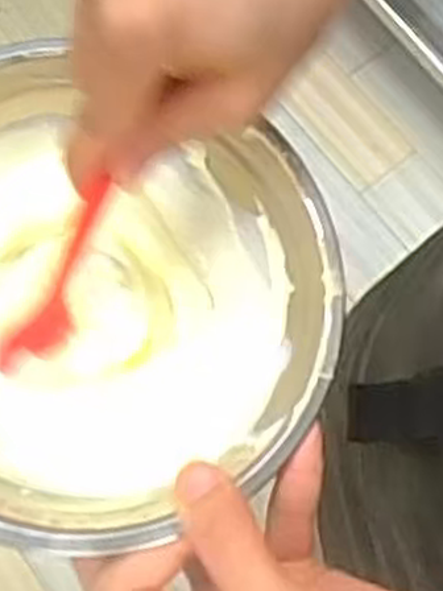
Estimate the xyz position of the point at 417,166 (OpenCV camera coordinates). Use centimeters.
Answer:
(29.3, -19.4, 146.6)

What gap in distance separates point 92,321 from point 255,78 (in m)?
0.14

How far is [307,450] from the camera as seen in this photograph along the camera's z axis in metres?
0.36

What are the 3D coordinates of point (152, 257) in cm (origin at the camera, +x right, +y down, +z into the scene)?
(-3.0, -1.7, 42.6)

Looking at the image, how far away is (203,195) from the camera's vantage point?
1.396ft

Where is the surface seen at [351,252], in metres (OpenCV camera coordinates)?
(0.199, -0.068, 1.513)

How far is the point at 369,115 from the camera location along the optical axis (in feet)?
4.65

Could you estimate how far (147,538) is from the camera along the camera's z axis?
1.092ft

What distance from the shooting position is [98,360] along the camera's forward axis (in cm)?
39.5

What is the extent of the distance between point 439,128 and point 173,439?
1.10 metres

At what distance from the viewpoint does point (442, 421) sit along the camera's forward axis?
472mm

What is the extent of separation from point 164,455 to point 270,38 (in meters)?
0.19

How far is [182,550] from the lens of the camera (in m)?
0.33

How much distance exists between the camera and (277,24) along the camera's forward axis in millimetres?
294

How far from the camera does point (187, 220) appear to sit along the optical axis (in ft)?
1.41

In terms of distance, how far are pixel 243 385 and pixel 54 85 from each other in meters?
0.15

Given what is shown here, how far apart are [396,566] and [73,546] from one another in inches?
10.70
